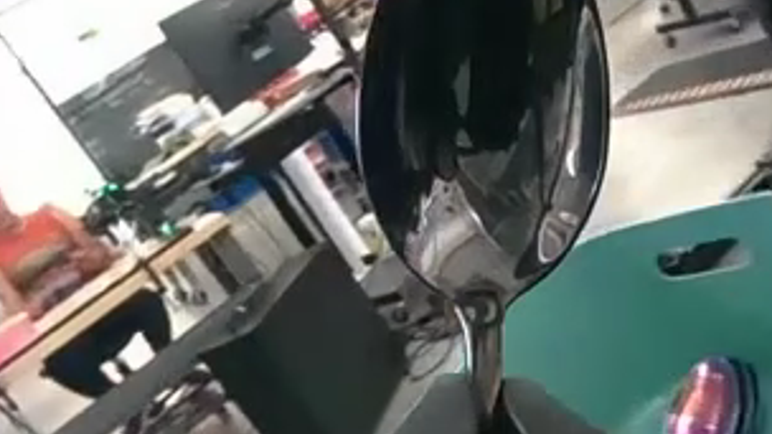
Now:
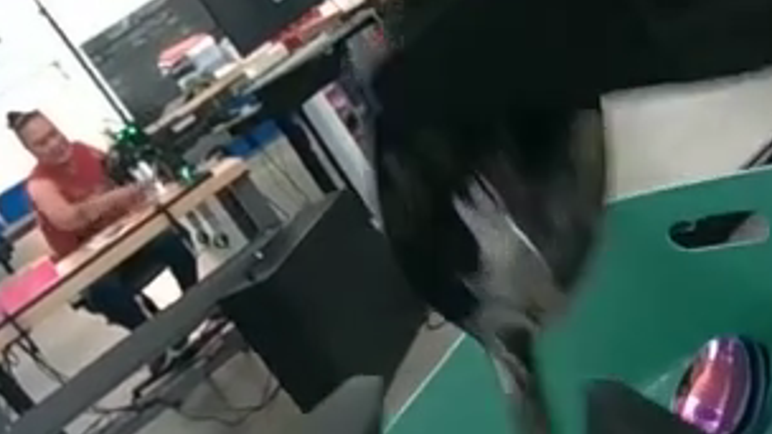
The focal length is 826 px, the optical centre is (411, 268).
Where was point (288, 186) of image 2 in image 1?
[268, 240]
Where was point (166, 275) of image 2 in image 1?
[137, 338]
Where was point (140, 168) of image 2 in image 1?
[120, 225]
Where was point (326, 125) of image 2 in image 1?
[304, 181]
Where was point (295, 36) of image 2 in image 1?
[274, 94]
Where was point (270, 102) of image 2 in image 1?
[250, 158]
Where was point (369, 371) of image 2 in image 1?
[351, 425]
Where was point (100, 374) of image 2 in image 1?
[78, 432]
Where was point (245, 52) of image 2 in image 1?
[224, 109]
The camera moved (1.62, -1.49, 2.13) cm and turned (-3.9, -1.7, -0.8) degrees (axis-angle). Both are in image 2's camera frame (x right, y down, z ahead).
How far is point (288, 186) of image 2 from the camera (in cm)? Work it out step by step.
Match in image 1: (268, 240)
Lens distortion: small
Corrected for the turn = (268, 240) rotated by (3.9, 1.7, 0.8) degrees = (293, 182)
Parallax in x = 293 - 288 = 5 px, too small to triangulate
Depth ≈ 349.7 cm
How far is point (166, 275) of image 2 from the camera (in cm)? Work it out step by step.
Match in image 1: (137, 338)
Lens distortion: small
Corrected for the turn = (137, 338) rotated by (3.9, 1.7, 0.8) degrees = (164, 278)
Parallax in y = 278 - 275 = 3 px, too small to triangulate
Depth ≈ 313.1 cm
